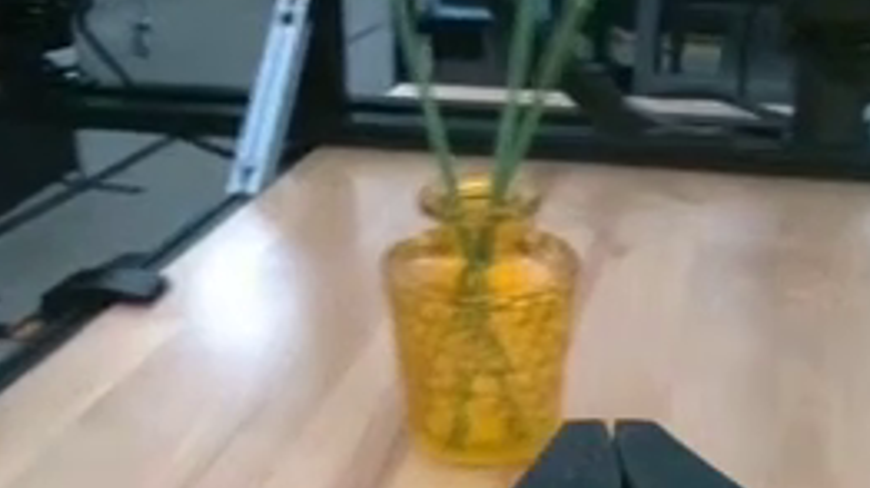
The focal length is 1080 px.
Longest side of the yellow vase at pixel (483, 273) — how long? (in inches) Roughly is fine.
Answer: ~4 inches.
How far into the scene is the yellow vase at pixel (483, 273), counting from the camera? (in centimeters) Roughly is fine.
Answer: ~39 centimeters.
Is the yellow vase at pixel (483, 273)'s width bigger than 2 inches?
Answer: Yes.
